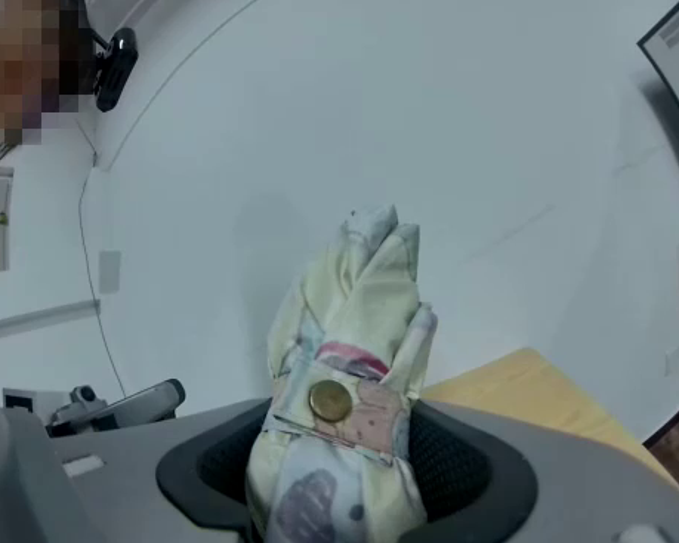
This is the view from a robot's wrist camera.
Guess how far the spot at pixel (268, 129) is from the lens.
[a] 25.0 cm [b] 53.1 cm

b

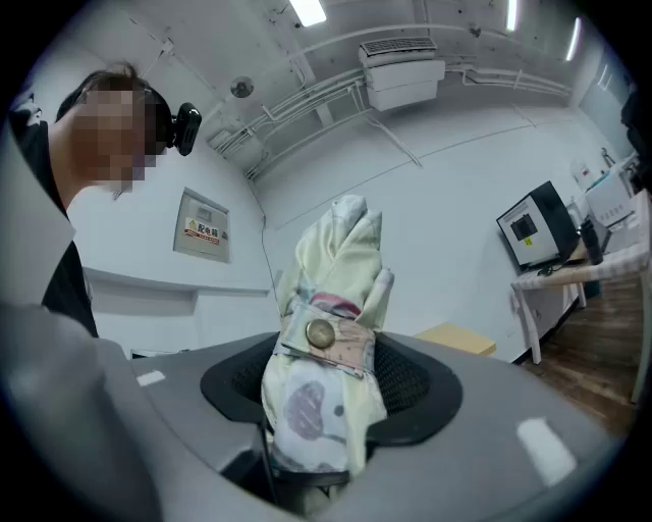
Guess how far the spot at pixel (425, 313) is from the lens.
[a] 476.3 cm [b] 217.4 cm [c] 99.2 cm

c

